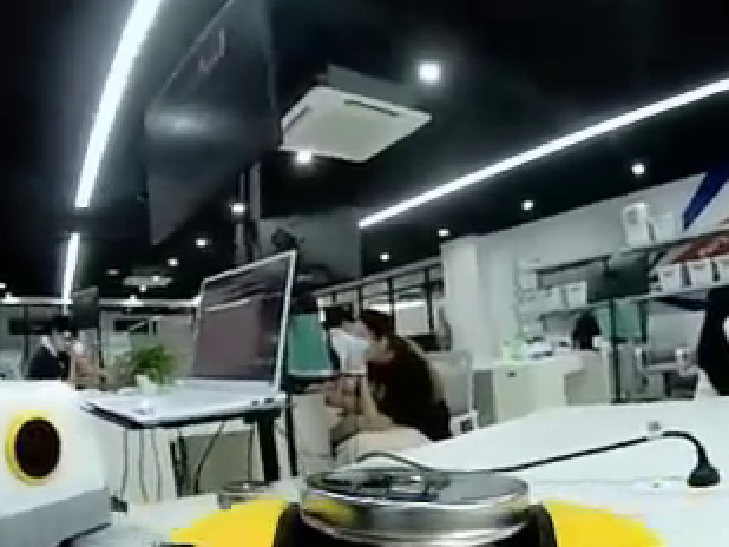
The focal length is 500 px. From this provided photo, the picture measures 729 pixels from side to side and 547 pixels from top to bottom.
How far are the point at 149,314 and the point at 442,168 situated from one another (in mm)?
3921

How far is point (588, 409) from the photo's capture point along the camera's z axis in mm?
1042

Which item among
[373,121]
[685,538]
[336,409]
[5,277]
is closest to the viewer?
[685,538]

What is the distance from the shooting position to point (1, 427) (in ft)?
0.434

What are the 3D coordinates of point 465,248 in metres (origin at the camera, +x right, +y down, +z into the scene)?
(1.183, -0.293, 5.743)

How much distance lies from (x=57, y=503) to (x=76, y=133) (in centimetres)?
430.1

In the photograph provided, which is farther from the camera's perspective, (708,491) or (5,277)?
(5,277)

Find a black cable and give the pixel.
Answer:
[701,475]

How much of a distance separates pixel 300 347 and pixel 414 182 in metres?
3.513

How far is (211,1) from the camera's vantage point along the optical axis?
99.23 inches

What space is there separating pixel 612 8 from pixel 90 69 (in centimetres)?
350.7

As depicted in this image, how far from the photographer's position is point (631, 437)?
0.686m

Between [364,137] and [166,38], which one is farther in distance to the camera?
[364,137]

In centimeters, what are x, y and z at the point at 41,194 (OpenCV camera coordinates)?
(-342.5, -83.4, 440.1)

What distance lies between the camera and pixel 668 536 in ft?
0.998

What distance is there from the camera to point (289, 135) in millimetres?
3470

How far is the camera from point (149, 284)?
5.955 m

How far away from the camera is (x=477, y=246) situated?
583.1 cm
